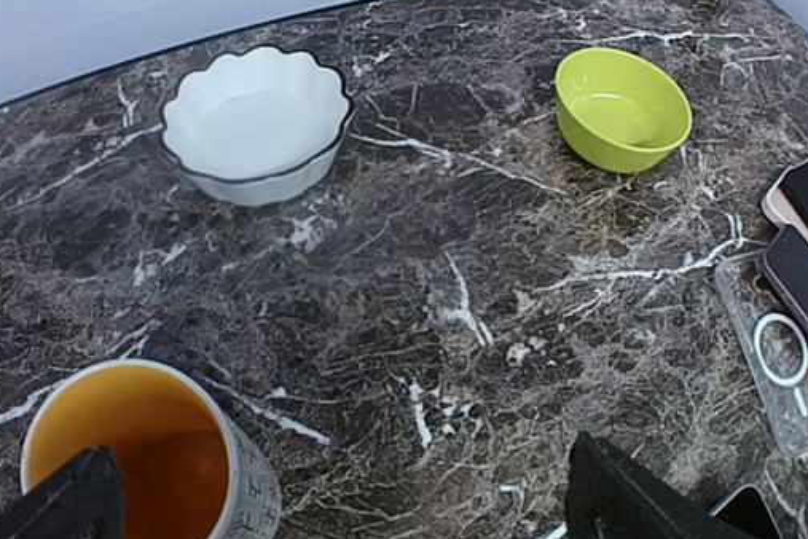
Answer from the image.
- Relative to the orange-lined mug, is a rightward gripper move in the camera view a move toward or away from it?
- away from
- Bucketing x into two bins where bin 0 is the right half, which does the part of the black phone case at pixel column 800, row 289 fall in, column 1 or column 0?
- column 0
